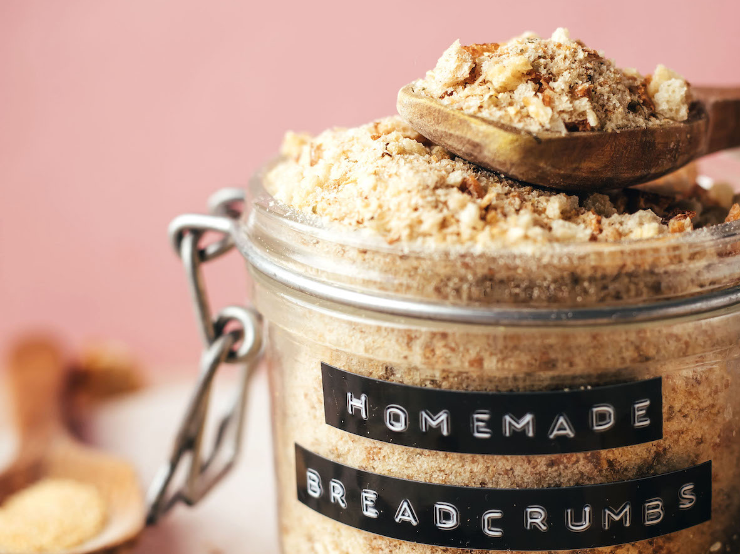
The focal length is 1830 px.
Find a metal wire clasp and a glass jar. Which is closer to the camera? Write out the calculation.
Metal wire clasp: at (218, 351), depth ≈ 35.2 cm
Glass jar: at (517, 434), depth ≈ 28.9 cm
Depths: 28.9 < 35.2
Answer: glass jar
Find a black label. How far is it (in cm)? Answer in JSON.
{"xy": [503, 509], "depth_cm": 29.4}
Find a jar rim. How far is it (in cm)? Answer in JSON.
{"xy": [565, 259], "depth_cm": 28.2}
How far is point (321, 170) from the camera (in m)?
0.307
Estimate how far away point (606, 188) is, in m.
0.307
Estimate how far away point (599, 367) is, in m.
0.290
